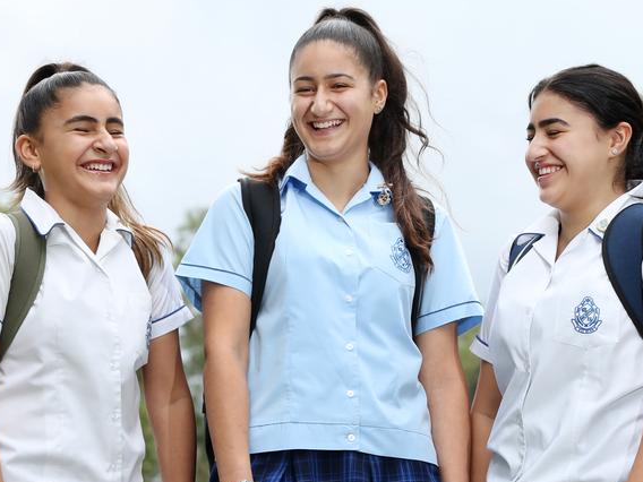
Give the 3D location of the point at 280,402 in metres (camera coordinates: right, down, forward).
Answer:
(-0.12, 0.47, 7.10)

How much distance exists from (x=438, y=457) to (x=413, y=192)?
0.93m

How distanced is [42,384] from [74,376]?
13cm

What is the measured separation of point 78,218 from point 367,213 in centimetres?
91

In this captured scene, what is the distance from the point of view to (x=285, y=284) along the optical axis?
725 centimetres

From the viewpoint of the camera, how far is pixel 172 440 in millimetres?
7877

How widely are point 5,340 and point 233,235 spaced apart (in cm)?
81

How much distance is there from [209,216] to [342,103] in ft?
1.78

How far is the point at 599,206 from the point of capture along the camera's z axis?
24.3ft

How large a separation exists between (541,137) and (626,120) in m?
0.26

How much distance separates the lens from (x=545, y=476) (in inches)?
273

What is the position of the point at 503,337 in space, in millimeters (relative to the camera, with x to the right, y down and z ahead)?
(553, 295, 7389)

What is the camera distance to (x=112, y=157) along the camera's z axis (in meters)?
7.61

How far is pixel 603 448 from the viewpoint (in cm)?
681

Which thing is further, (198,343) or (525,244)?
(198,343)

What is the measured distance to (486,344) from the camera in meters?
7.85

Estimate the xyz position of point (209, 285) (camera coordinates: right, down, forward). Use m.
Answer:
(-0.34, 0.13, 7.32)

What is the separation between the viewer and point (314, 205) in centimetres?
761

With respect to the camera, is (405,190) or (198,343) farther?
(198,343)

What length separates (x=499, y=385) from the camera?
7.74 m
